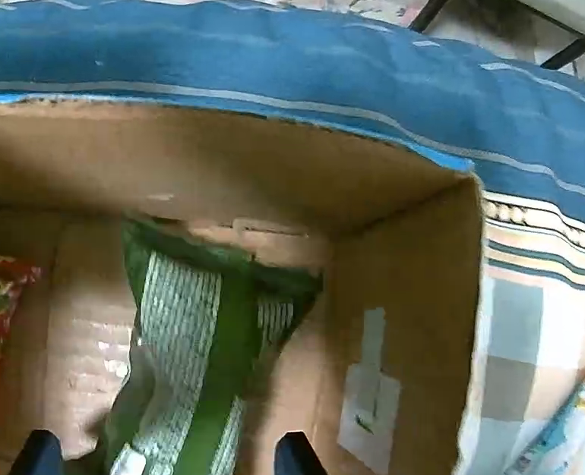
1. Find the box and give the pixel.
column 412, row 337
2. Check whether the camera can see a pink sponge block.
no
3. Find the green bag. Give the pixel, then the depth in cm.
column 185, row 375, 13.7 centimeters
